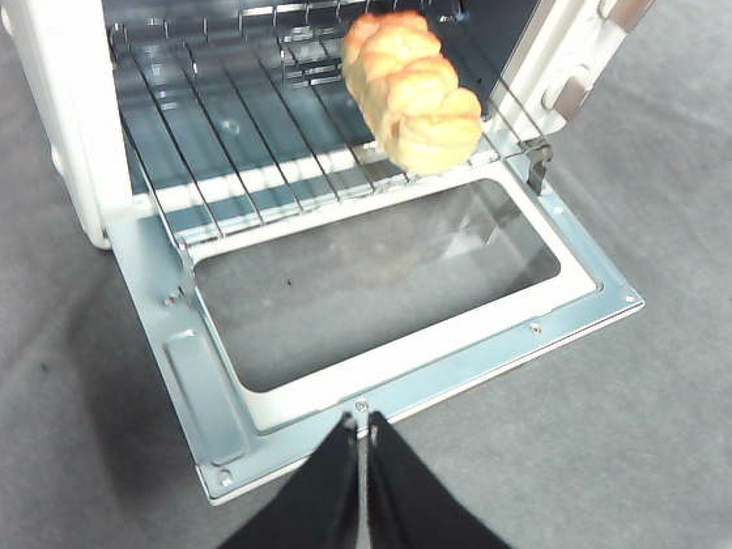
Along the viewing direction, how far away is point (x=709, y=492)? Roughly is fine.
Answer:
around 14 inches
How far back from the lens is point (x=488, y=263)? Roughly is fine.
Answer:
around 17 inches
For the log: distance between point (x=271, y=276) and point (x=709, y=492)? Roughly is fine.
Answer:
around 12 inches
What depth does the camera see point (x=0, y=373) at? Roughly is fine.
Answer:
around 12 inches
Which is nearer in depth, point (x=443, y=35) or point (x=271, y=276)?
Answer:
point (x=271, y=276)
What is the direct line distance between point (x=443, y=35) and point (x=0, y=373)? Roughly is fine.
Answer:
around 14 inches
